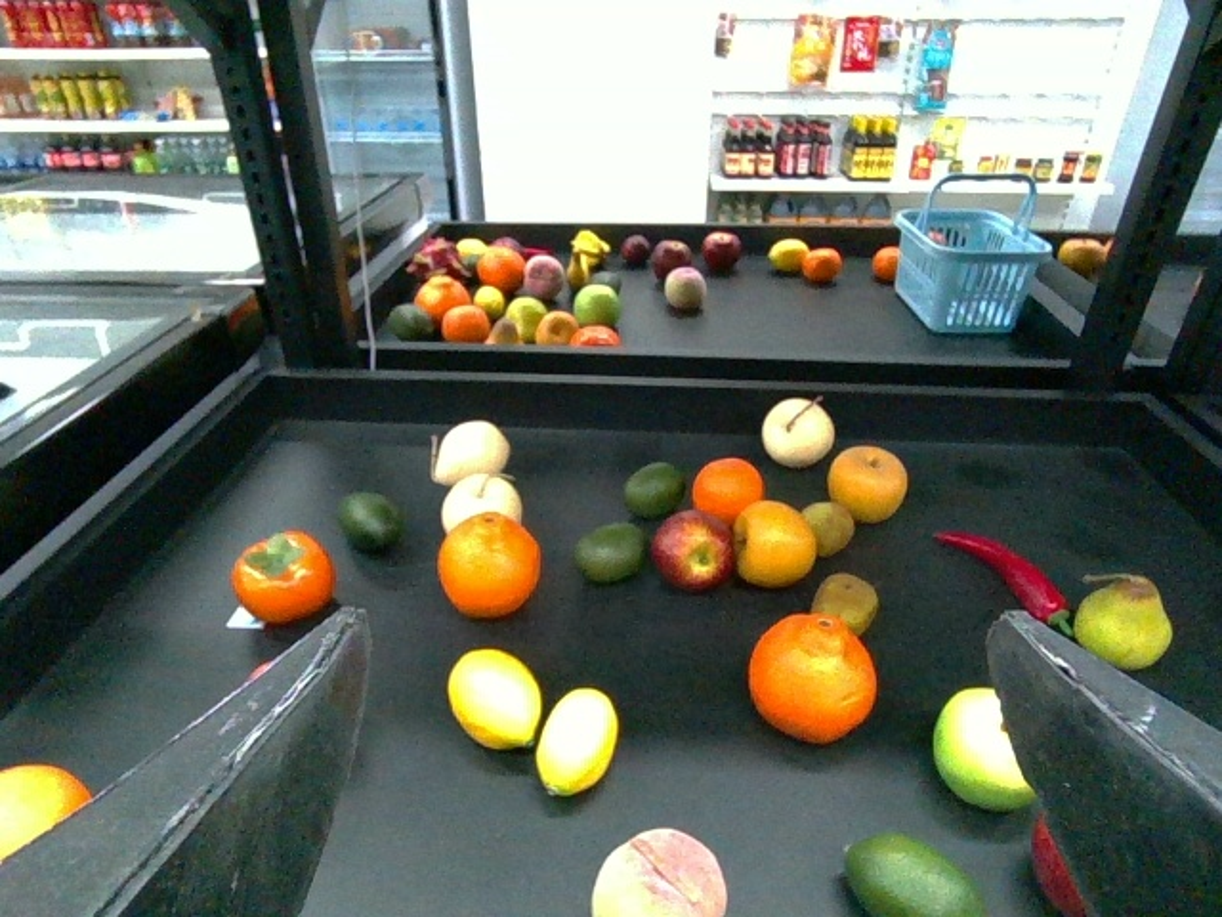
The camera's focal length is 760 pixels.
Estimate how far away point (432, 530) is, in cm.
87.7
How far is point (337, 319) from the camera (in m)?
1.131
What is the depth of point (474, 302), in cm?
159.9
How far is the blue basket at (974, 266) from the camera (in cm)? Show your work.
Actual span ≈ 29.2 cm
Edge pixels: (900, 254), (1051, 254)
Span in pixels = 1051 - 900 = 151 px
Distance from the camera = focal length * actual span / span in pixels = 760 * 29.2 / 151 = 147.0 cm
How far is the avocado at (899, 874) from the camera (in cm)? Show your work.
Actual span ≈ 7.5 cm
Edge pixels: (844, 874), (967, 874)
Span in pixels = 967 - 844 = 123 px
Distance from the camera = focal length * actual span / span in pixels = 760 * 7.5 / 123 = 46.3 cm
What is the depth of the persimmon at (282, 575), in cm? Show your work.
Actual span ≈ 8.4 cm
Edge pixels: (267, 537), (300, 619)
Span in pixels = sqrt((300 - 267)^2 + (619 - 537)^2) = 88 px
Distance from the camera = focal length * actual span / span in pixels = 760 * 8.4 / 88 = 72.5 cm
